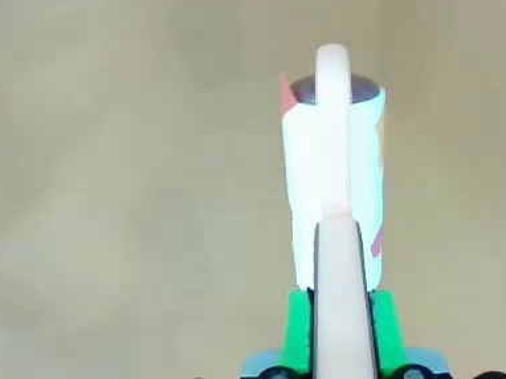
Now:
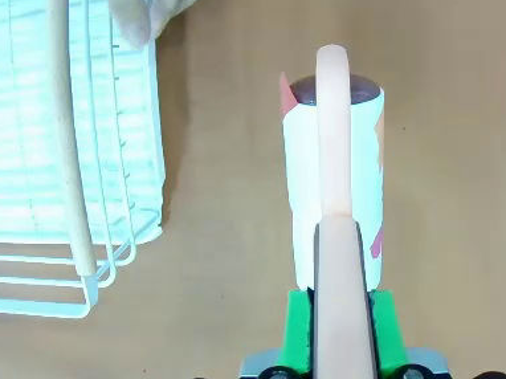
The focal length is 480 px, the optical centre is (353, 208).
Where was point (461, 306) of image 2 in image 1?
out of view
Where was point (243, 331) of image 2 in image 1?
hidden
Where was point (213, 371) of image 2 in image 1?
out of view
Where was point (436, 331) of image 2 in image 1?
out of view
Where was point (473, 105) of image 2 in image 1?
out of view
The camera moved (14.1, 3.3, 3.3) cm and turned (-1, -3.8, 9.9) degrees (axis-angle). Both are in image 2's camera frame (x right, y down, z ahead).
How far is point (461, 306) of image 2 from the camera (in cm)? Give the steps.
In image 1: out of view, so can't triangulate
Depth by eye ≈ 44.4 cm
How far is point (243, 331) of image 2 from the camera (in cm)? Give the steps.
In image 1: hidden, so can't triangulate
Depth by eye ≈ 44.4 cm
